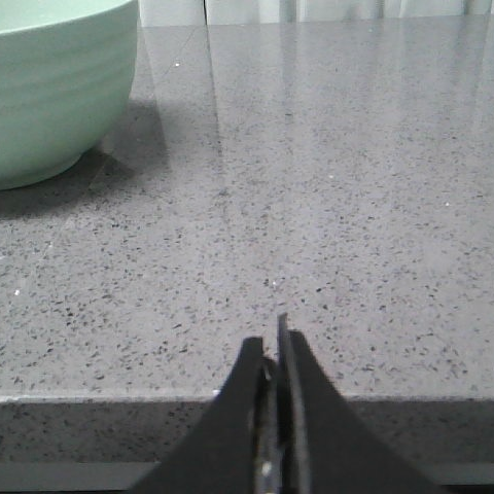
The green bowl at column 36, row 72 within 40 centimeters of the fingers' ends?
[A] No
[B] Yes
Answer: B
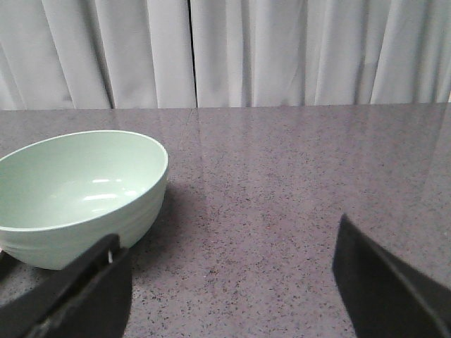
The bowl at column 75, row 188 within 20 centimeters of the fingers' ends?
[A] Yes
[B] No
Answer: B
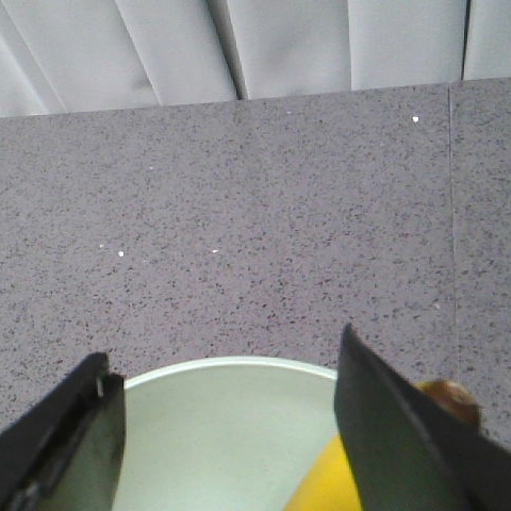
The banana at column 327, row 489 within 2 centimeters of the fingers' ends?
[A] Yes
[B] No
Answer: B
